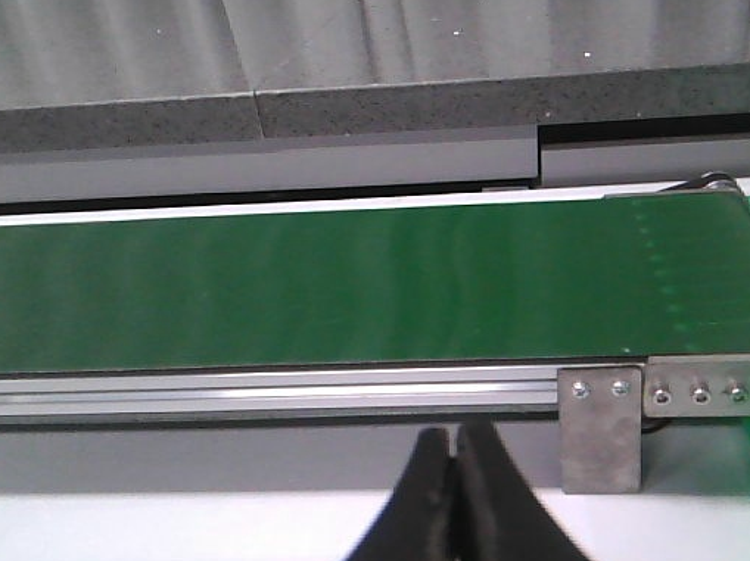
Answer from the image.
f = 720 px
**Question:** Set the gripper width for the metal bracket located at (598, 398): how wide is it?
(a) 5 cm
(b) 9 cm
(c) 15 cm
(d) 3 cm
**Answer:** (d) 3 cm

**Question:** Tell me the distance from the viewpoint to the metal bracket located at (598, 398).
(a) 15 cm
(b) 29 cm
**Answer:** (b) 29 cm

